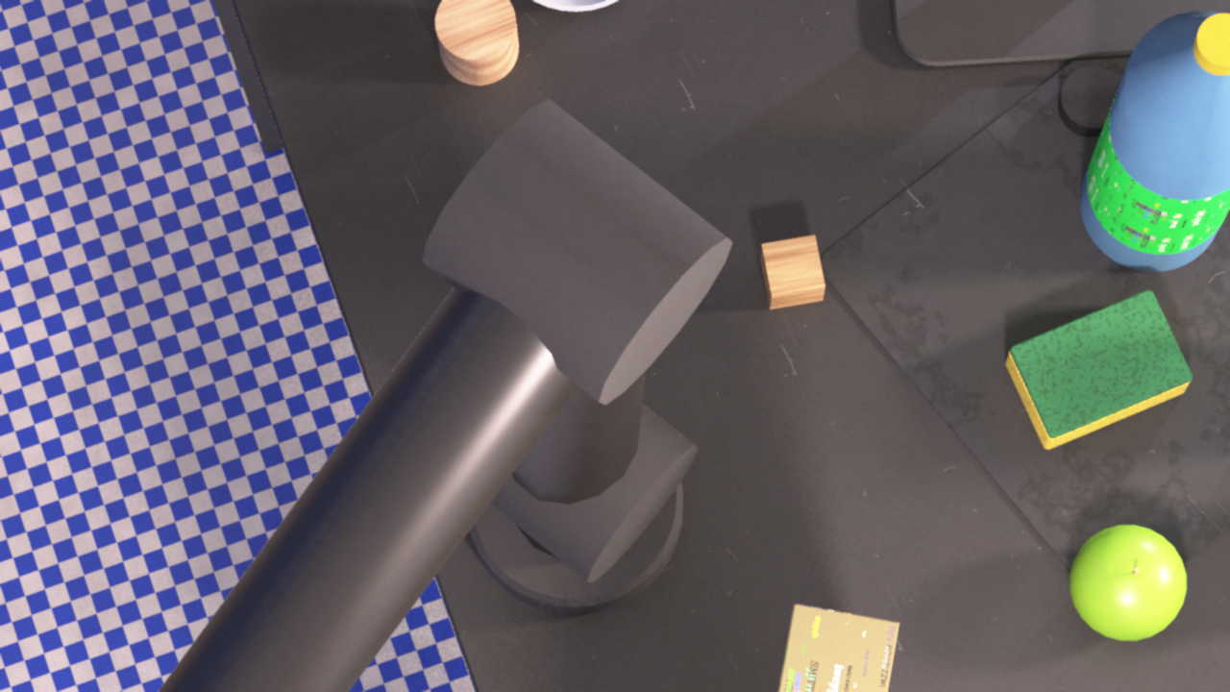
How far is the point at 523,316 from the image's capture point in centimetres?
173.5

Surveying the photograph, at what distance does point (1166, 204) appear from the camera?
7.097ft

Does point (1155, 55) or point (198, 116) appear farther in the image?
point (198, 116)

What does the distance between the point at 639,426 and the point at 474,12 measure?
0.381 metres

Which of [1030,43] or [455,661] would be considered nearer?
[1030,43]

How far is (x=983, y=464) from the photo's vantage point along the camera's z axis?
2273mm

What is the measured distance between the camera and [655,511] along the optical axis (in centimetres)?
215.2

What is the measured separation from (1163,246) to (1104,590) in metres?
0.213

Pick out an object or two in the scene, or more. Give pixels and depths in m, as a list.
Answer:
- cap [1088, 100]: 2.308 m
- block [792, 272]: 2.272 m

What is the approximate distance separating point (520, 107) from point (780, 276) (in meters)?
0.202

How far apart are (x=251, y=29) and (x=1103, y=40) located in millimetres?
532

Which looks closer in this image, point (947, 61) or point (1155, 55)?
point (1155, 55)

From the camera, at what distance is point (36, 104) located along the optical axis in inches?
123.22

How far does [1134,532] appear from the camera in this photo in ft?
7.242

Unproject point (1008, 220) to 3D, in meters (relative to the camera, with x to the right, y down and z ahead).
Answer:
(0.243, -0.077, 2.310)

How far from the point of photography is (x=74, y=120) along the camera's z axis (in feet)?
10.256

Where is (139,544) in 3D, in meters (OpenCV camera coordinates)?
(-0.385, 0.161, 3.037)

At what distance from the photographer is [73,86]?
123.35 inches
